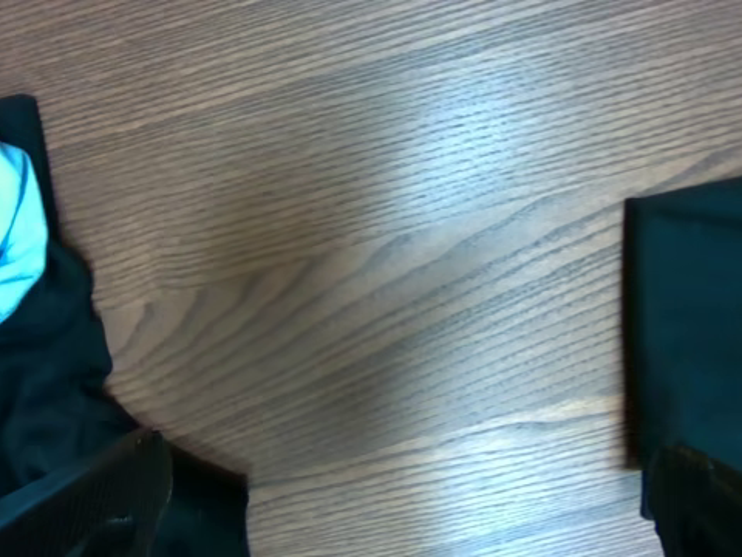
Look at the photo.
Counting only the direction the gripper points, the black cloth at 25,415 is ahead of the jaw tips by 132 mm.
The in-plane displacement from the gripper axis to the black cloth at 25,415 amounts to 203 mm left and 107 mm down.
